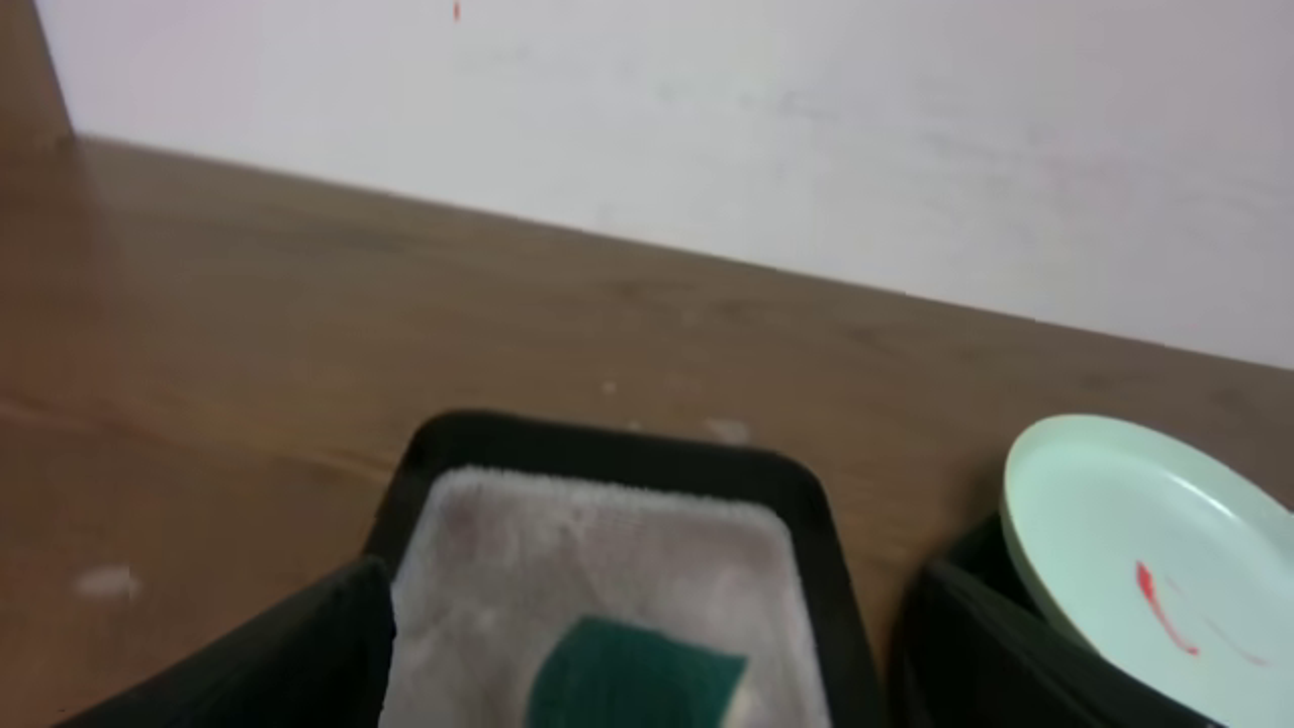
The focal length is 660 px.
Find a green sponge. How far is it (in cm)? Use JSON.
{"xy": [627, 678], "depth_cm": 22.2}
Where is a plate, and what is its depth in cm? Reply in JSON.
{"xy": [1147, 536], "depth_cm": 34.2}
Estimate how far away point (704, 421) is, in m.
0.399
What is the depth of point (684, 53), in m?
0.510
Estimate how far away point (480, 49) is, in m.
0.518
